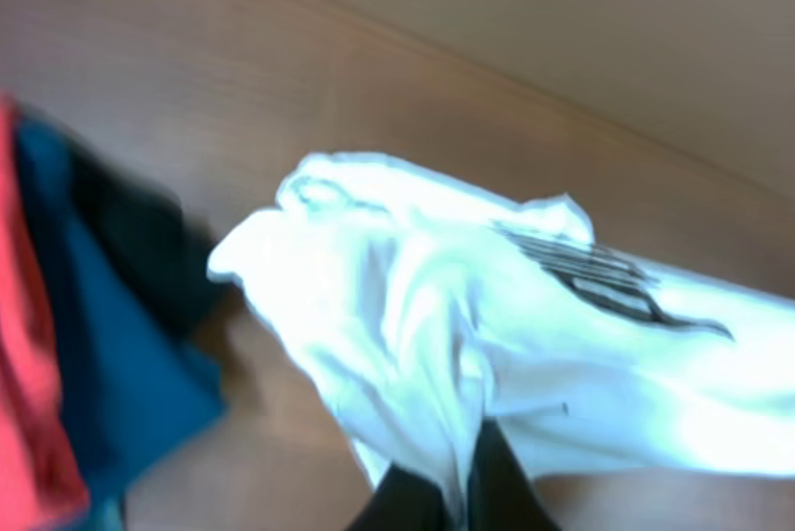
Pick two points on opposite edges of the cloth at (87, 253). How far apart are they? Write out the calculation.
Actual size ~ 20.8 cm
Edge pixels: (40, 122), (162, 456)
Size in pixels = sqrt((162 - 40)**2 + (456 - 122)**2) = 356 px
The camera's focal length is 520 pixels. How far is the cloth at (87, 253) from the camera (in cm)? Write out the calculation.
Depth = focal length * actual size / size in pixels = 520 * 20.8 / 356 = 30.4 cm
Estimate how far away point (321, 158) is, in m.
0.459
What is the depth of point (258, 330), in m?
0.415
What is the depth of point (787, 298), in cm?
61.3
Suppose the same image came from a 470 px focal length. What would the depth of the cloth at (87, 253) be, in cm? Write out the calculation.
Depth = focal length * actual size / size in pixels = 470 * 20.8 / 356 = 27.5 cm
